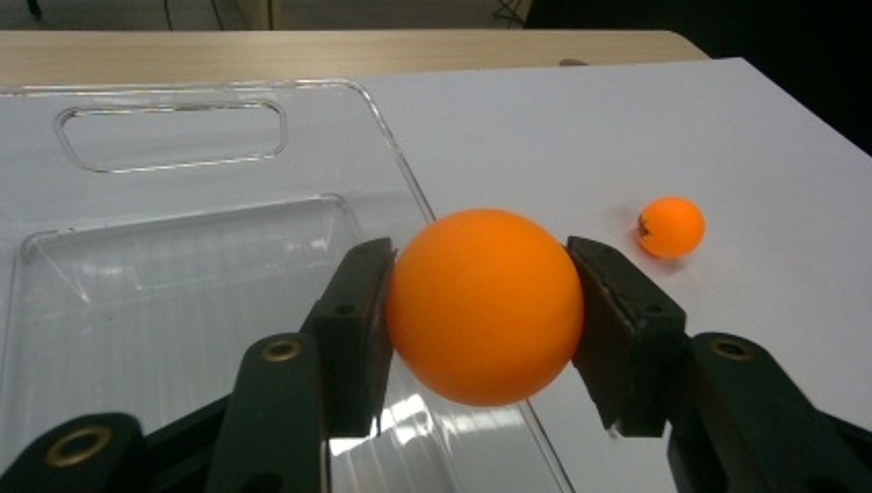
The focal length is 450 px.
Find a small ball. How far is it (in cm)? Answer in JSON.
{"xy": [671, 229], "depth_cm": 27.5}
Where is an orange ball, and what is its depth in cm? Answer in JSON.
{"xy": [484, 307], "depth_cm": 6.9}
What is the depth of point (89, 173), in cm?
20.7
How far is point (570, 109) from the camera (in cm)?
38.6
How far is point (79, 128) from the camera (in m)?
0.193
